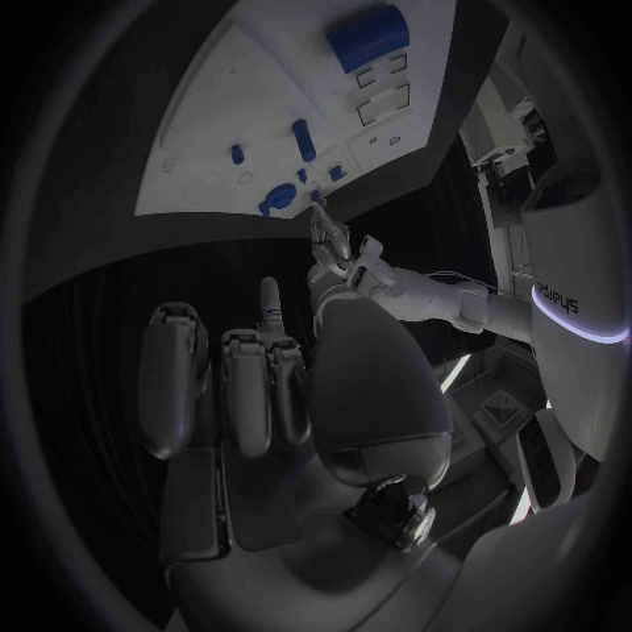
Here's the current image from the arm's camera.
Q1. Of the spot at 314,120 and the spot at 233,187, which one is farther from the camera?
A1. the spot at 233,187

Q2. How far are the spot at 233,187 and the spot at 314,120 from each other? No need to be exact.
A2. 6 inches

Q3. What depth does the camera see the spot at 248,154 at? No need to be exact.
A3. 7 inches

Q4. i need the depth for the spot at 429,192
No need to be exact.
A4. 40 inches

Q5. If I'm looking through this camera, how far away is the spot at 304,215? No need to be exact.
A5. 20 inches

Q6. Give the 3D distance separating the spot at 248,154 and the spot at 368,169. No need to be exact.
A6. 11 inches

